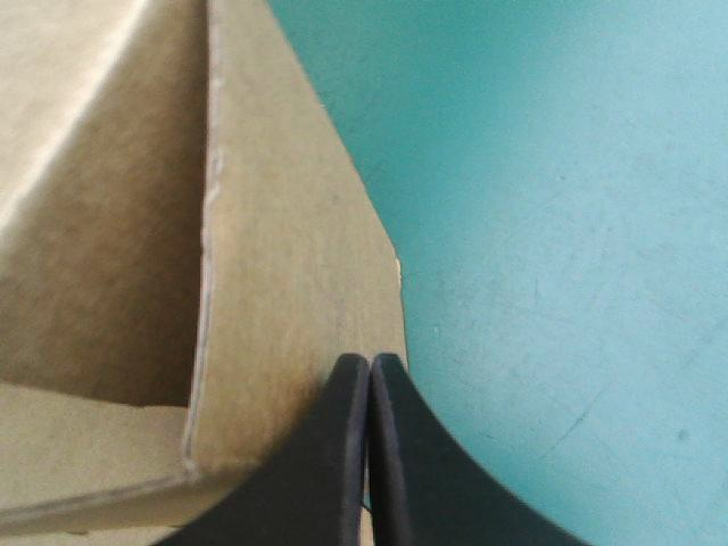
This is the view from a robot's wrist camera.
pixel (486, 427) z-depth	23.6 centimeters
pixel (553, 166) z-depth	26.4 centimeters
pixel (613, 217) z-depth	25.1 centimeters
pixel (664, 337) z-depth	23.1 centimeters
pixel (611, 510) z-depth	21.6 centimeters
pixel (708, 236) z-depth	24.0 centimeters
